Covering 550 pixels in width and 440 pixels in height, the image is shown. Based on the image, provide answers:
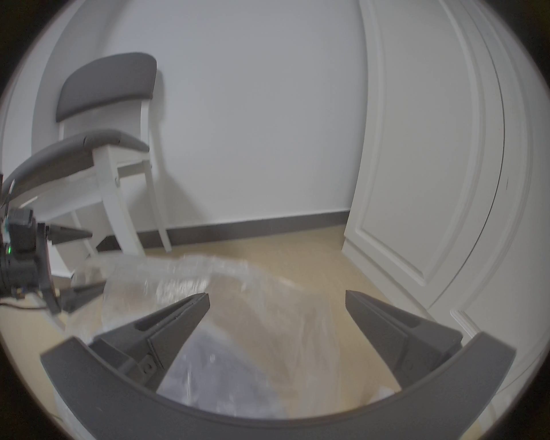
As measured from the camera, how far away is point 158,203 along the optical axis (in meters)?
0.489

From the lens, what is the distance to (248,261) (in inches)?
21.42

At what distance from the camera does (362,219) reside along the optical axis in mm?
475

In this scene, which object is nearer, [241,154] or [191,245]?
[241,154]

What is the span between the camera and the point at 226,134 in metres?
0.470

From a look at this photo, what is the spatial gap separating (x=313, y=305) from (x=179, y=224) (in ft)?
1.924

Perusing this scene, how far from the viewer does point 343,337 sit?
0.969ft

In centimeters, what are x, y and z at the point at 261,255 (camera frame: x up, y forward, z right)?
(-14.0, 58.2, -5.6)

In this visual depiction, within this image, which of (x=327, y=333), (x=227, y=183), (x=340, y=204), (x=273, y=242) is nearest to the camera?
(x=327, y=333)

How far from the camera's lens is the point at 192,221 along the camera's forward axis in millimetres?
569

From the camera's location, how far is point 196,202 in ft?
1.788

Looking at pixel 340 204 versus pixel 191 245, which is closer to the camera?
pixel 191 245

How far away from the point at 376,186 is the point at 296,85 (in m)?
0.480

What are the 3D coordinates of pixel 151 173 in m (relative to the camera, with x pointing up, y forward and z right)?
(0.160, 0.395, -0.418)

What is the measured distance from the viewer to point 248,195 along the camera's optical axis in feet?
1.968

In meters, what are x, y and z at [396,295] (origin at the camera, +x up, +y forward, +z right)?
(-0.235, 0.352, 0.377)

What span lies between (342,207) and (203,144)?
0.736 meters

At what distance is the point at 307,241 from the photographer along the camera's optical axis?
2.245 feet

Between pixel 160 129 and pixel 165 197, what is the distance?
0.255 m

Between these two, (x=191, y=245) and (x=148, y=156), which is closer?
(x=148, y=156)

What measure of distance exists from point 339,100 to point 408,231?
1.990ft

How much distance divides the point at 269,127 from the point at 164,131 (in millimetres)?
385

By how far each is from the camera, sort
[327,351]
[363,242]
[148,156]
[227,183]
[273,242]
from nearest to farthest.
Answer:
[327,351] < [148,156] < [363,242] < [227,183] < [273,242]
